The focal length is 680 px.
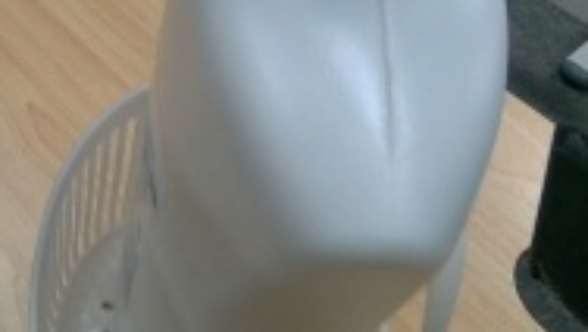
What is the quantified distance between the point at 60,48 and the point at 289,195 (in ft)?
0.932

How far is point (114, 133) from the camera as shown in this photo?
21.4 cm

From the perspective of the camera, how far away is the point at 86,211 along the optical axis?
0.214 m

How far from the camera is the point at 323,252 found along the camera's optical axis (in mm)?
89

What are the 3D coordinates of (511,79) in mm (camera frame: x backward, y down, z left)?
(-1287, -155, -372)

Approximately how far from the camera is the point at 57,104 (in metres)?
0.318

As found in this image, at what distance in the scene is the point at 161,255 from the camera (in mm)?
135

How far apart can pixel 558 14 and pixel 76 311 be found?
1.374m

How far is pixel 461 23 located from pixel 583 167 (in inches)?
0.95

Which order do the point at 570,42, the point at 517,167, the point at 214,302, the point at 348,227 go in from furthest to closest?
the point at 570,42, the point at 517,167, the point at 214,302, the point at 348,227

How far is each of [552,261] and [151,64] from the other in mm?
283

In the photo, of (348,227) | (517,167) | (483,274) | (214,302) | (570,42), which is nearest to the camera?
(348,227)

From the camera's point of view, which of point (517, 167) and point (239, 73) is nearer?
point (239, 73)

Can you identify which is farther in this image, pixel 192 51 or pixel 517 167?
pixel 517 167

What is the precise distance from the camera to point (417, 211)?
8.9 cm

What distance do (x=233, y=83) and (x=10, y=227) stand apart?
0.220 m

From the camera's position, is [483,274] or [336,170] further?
[483,274]

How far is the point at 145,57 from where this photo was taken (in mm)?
348

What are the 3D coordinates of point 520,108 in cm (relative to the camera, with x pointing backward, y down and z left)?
(-39.1, -3.2, -11.7)

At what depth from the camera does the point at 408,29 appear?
0.093 metres

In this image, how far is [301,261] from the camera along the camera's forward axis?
0.302ft

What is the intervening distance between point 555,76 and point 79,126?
115.6 cm

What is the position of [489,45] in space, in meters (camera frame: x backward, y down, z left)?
(-0.099, -0.017, -0.026)
